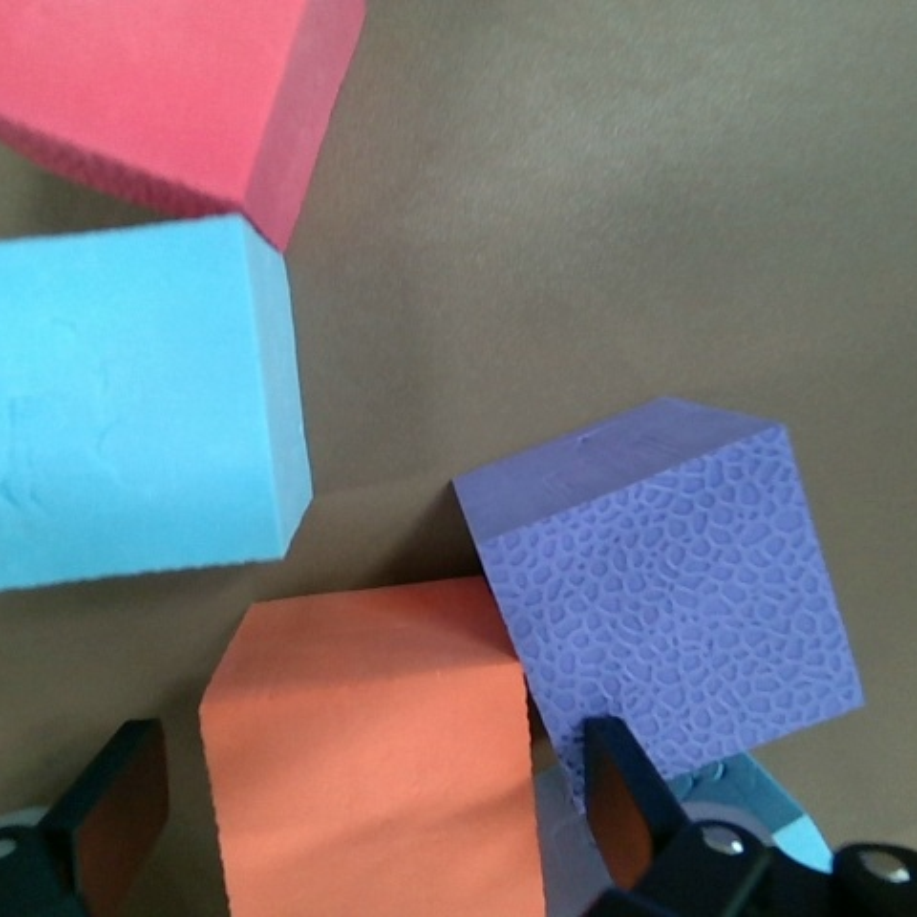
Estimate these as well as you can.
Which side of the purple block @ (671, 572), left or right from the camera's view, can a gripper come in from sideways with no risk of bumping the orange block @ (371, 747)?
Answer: Right
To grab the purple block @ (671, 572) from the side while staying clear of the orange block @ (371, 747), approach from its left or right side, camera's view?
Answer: Right
